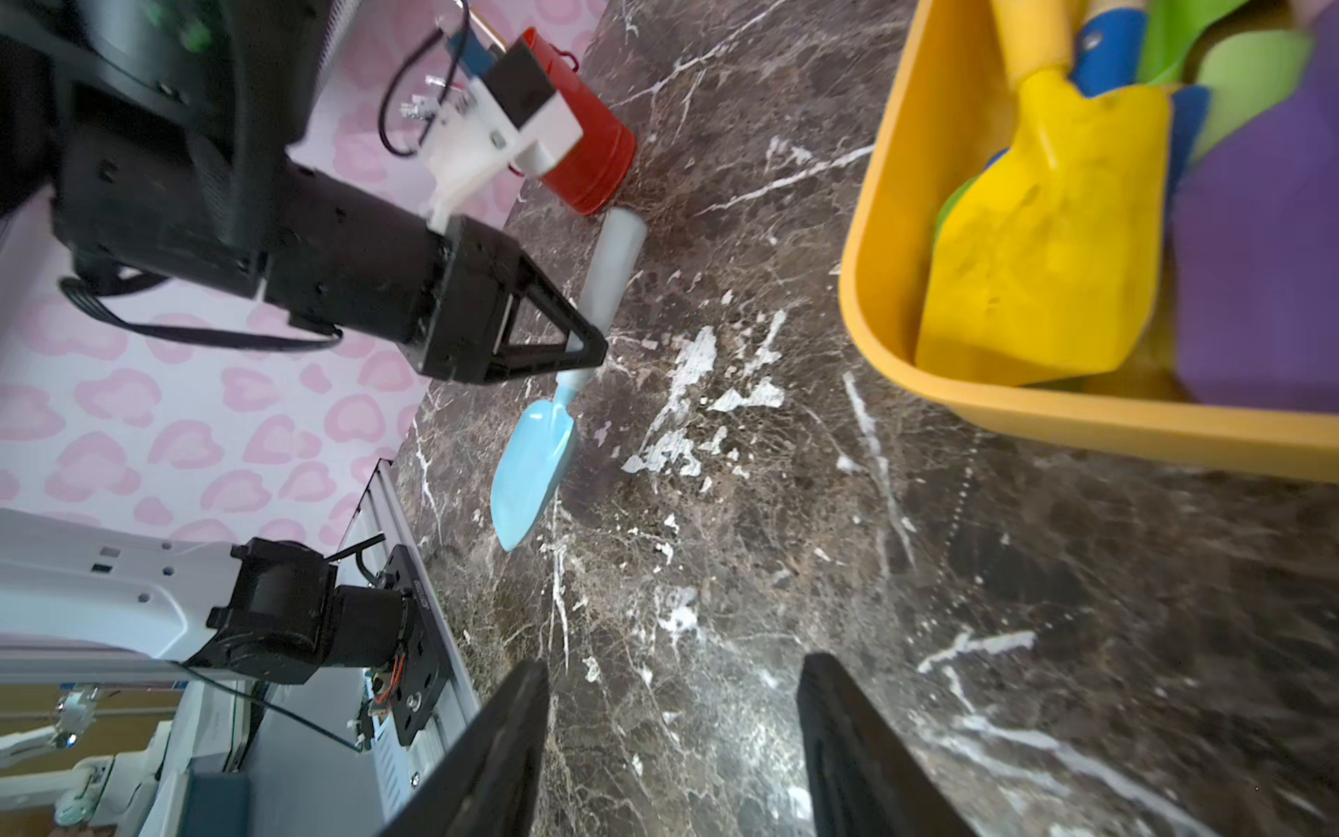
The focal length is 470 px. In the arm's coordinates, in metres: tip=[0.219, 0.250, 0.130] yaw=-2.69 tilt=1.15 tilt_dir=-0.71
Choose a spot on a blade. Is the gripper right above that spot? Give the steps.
Blade: pixel (531, 472)
Where the gripper would land: (881, 700)
Gap right in the image ≈ -0.181 m
Gap up in the image ≈ 0.121 m
Image right, in the arm's axes = (cos(yaw), sin(yaw)) = (cos(-2.69), sin(-2.69)) = (-0.900, -0.436)
Image up, in the arm's axes = (-sin(yaw), cos(yaw)) = (0.436, -0.900)
Move = gap right × image right + gap up × image up = -0.181 × (-0.900, -0.436) + 0.121 × (0.436, -0.900) = (0.216, -0.030) m
Target = tip + move = (0.219, 0.250) + (0.216, -0.030) = (0.435, 0.220) m
Distance to move = √(0.216² + (-0.030)²) = 0.218 m
Lined up (within 0.02 m)? 0.218 ≥ 0.02, so no
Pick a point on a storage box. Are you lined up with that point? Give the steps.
Storage box: pixel (870, 291)
Where the gripper would land: (881, 700)
Gap right in the image ≈ 0.045 m (measured parallel to the ground, though from here the point appears left of the landing spot)
Gap up in the image ≈ 0.114 m
Image right, in the arm's axes = (cos(yaw), sin(yaw)) = (cos(-2.69), sin(-2.69)) = (-0.900, -0.436)
Image up, in the arm's axes = (-sin(yaw), cos(yaw)) = (0.436, -0.900)
Move = gap right × image right + gap up × image up = 0.045 × (-0.900, -0.436) + 0.114 × (0.436, -0.900) = (0.009, -0.122) m
Target = tip + move = (0.219, 0.250) + (0.009, -0.122) = (0.228, 0.128) m
Distance to move = √(0.009² + (-0.122)²) = 0.122 m
Lined up (within 0.02 m)? 0.122 ≥ 0.02, so no
